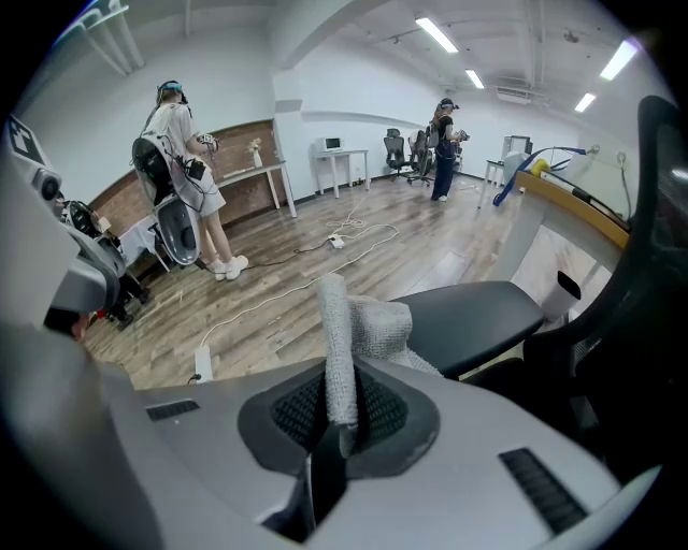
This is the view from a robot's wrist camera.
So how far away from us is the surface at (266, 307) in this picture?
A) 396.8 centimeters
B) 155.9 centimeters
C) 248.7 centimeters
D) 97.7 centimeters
D) 97.7 centimeters
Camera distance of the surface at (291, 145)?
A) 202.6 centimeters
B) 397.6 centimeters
A) 202.6 centimeters
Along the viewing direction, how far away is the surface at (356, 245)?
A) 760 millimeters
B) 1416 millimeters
B) 1416 millimeters
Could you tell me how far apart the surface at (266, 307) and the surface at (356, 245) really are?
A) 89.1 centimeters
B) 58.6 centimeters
A) 89.1 centimeters
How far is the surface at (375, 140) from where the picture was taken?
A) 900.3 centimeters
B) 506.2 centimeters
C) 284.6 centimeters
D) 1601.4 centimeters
C) 284.6 centimeters
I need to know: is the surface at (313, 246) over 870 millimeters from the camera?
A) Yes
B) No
A) Yes
